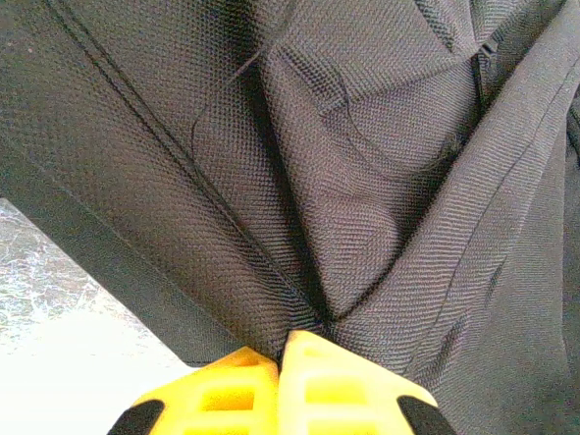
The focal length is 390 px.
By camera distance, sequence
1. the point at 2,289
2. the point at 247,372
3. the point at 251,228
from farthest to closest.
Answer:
the point at 2,289
the point at 251,228
the point at 247,372

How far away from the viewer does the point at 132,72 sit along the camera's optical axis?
3.40 inches

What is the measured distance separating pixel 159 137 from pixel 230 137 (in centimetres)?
1.9

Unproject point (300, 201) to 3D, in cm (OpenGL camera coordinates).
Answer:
(0.3, 0.4, -10.6)

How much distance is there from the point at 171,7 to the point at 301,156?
0.166 feet

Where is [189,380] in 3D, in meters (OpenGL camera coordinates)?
(-0.018, -0.030, -0.070)

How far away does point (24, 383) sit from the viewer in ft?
0.528

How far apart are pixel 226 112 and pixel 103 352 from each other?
0.458ft

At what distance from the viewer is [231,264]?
8.8 centimetres

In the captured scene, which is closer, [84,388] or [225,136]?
[225,136]

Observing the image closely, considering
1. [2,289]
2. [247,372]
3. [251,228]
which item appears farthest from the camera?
[2,289]

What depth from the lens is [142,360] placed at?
189 millimetres

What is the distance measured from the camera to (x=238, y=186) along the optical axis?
0.099m

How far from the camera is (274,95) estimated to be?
0.346 feet

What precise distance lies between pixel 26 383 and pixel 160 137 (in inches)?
5.61

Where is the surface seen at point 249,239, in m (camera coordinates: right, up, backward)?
(-0.010, -0.005, -0.098)

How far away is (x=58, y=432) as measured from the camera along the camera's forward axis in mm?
169

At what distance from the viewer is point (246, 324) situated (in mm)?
85

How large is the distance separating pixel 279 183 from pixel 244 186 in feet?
0.035

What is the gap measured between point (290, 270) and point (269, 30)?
66mm

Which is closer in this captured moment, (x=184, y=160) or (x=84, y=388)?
(x=184, y=160)

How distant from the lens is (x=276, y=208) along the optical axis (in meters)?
0.104

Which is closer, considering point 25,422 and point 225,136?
point 225,136
